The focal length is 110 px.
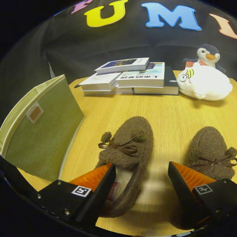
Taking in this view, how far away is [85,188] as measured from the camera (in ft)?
0.239

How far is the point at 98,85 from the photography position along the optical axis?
1.240 ft

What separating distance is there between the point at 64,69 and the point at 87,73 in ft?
0.798

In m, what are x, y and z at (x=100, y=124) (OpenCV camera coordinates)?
(-0.052, 0.019, 0.305)

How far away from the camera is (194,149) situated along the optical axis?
130 millimetres

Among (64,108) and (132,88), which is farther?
(132,88)

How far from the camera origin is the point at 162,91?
1.075 ft

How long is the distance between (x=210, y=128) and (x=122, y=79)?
12.16 inches

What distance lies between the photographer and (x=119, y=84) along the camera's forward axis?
1.189 ft

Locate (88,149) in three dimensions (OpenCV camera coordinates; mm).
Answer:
(-79, 85, 253)

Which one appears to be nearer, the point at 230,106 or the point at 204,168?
the point at 204,168

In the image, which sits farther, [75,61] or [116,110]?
[75,61]

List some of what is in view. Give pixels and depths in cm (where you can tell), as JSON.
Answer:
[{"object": "green fabric storage box", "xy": [43, 131]}, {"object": "penguin plush", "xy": [208, 54], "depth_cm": 22.6}, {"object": "white plush animal", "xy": [205, 84], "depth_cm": 22.2}, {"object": "wooden table", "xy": [171, 111], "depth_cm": 26.5}]

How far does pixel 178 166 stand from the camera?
4.36 inches

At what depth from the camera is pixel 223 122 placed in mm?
185

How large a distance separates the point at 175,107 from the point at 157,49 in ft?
1.684

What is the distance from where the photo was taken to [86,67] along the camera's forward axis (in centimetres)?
71.8

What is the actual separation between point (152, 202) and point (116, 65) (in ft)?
1.783
